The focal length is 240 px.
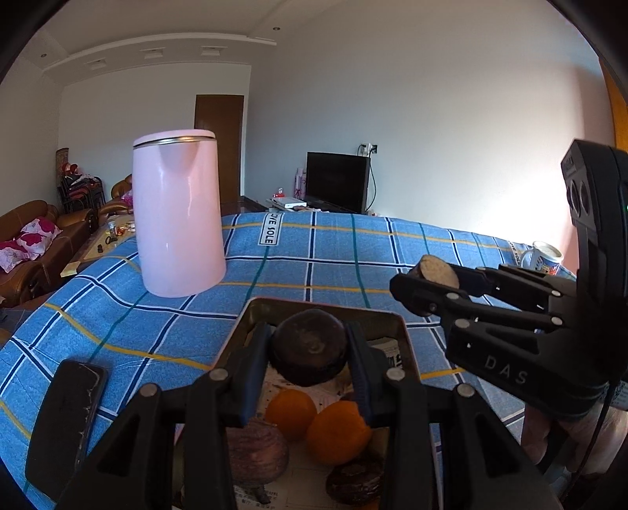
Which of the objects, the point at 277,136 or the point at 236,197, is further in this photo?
the point at 236,197

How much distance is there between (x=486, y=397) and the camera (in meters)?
0.164

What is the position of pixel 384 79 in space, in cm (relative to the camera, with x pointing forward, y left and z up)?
(133.3, -58.3, 143.7)

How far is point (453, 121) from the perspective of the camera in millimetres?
1044

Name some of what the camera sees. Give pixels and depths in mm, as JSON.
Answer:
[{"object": "metal tin", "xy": [404, 345], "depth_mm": 193}]

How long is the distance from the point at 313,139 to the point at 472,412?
259.7 cm

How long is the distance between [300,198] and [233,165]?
2.338 meters

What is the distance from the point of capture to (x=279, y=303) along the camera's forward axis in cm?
23.3

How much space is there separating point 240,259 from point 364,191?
1.430m

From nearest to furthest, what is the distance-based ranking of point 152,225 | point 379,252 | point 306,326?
1. point 306,326
2. point 152,225
3. point 379,252

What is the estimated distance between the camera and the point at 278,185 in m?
3.091

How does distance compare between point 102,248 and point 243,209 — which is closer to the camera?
point 102,248

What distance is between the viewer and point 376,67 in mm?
1339

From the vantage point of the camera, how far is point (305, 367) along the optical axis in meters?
0.095

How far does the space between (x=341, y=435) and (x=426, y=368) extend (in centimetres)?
13.9

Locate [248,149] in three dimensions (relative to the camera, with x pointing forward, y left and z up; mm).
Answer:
(3837, 1049, 2130)

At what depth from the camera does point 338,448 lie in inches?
4.43

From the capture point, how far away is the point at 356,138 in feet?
5.748
